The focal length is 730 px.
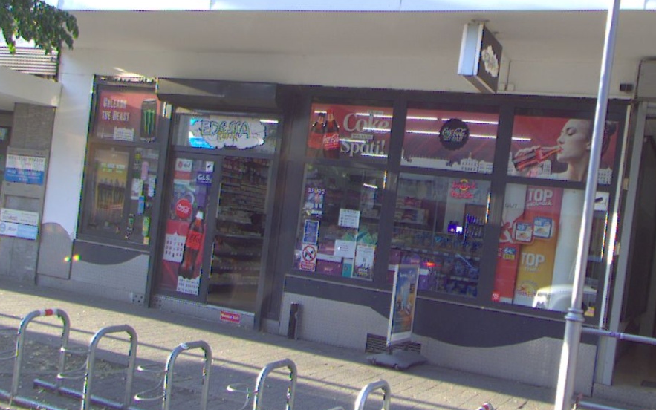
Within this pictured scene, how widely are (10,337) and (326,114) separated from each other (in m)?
4.55

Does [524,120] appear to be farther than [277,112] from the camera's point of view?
No

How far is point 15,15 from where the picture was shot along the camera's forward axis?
694 cm

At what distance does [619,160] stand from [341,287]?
12.3 ft

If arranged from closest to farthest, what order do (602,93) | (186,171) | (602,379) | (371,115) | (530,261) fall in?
(602,93), (602,379), (530,261), (371,115), (186,171)

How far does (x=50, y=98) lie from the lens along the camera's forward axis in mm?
11908

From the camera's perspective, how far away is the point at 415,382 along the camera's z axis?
7876 millimetres

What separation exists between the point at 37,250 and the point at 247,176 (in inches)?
199

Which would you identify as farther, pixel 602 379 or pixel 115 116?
pixel 115 116

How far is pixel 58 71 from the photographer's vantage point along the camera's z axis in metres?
12.1

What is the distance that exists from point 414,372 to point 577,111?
3.45m

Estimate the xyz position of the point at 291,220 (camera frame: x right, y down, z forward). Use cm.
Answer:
(-47, 21, 993)

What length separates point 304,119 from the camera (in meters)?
9.96

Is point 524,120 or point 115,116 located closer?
point 524,120

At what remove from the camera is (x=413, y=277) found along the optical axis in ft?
29.2

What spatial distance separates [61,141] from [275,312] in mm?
4673

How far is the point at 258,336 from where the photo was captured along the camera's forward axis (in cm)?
970

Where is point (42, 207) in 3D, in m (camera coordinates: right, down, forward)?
(-4.48, 0.06, 12.04)

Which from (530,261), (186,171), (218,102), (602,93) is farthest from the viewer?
(186,171)

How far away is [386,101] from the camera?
9344 millimetres

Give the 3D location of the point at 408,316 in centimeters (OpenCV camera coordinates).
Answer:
(99, 131, 883)

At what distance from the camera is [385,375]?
26.2 feet

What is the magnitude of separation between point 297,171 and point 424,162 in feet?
5.95
